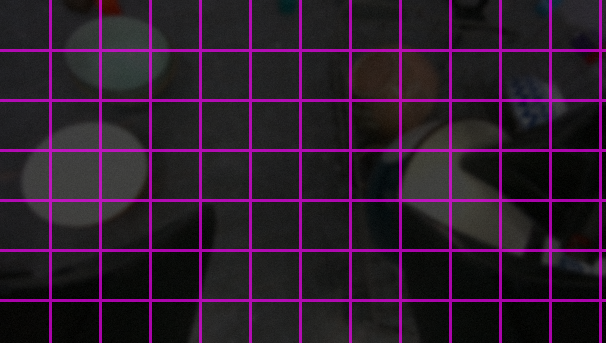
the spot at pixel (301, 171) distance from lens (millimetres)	429
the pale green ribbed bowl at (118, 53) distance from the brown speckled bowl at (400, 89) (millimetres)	358
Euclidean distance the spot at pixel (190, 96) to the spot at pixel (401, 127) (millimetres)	294
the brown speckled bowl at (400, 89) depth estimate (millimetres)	370
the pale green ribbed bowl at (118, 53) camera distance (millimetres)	390
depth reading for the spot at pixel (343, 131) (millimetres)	422
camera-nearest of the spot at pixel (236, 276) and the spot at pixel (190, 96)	spot at pixel (236, 276)
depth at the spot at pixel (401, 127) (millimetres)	394
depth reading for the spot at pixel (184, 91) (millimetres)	439
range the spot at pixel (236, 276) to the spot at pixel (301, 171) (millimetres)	159
